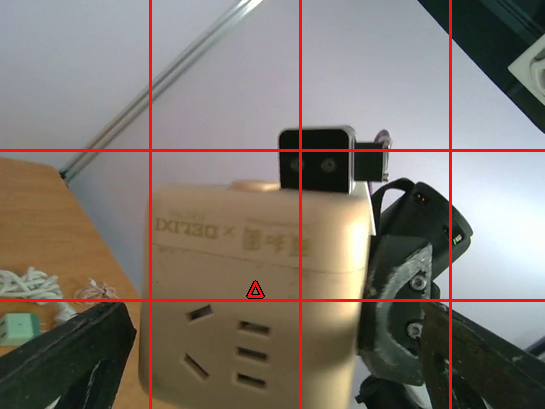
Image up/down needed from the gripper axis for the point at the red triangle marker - up
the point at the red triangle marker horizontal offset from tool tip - left 4 mm
